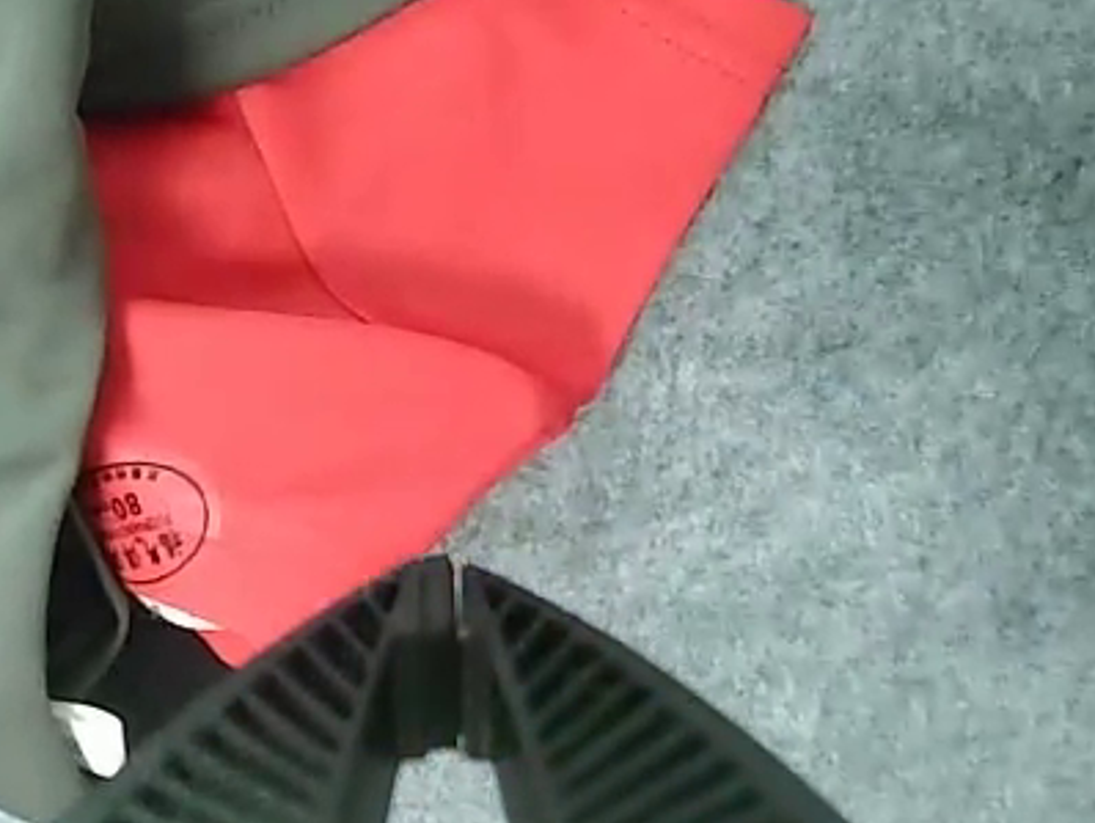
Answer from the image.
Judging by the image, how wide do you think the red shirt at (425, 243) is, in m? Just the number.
0.082
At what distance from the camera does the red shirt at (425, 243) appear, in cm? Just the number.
23.6
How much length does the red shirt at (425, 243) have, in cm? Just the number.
15.2
